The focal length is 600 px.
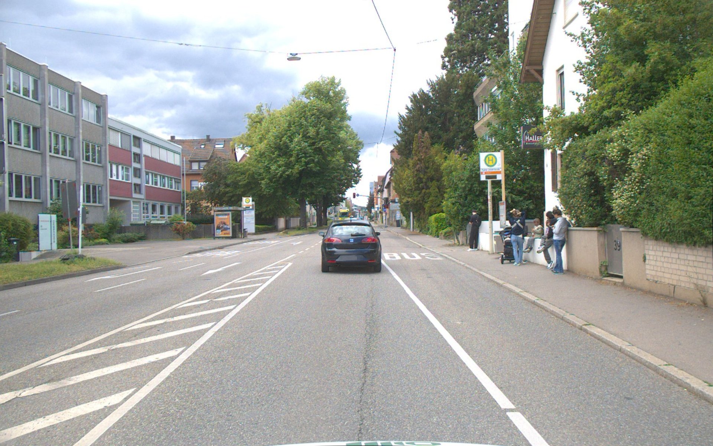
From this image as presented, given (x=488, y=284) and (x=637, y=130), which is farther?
(x=488, y=284)

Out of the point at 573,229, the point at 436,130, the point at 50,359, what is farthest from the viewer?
the point at 436,130

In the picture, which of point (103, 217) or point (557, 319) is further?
point (103, 217)

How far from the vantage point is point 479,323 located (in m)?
8.33

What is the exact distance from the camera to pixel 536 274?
14121mm

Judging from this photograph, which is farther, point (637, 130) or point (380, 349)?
point (637, 130)

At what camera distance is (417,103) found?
183 feet

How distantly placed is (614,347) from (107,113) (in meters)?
52.2

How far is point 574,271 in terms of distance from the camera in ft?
46.9

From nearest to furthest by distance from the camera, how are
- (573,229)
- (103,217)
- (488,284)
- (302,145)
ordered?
(488,284) < (573,229) < (103,217) < (302,145)

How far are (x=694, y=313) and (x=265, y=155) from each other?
6462 centimetres

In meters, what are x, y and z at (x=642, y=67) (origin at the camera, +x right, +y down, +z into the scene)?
(5.69, -2.94, 12.17)

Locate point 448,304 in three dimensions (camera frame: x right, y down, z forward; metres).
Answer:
(1.45, 1.36, 10.10)

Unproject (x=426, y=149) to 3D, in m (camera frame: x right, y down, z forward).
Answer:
(5.05, -5.22, 46.98)

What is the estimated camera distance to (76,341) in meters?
7.32

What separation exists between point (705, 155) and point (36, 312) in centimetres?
1073

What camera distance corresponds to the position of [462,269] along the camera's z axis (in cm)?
1705

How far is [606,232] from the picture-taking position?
1296cm

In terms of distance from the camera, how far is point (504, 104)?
2962 centimetres

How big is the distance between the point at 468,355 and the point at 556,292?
5294 millimetres

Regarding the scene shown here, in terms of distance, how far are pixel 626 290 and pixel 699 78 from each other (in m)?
3.84

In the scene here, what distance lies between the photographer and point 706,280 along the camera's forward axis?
899 cm

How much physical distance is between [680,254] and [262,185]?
201 feet
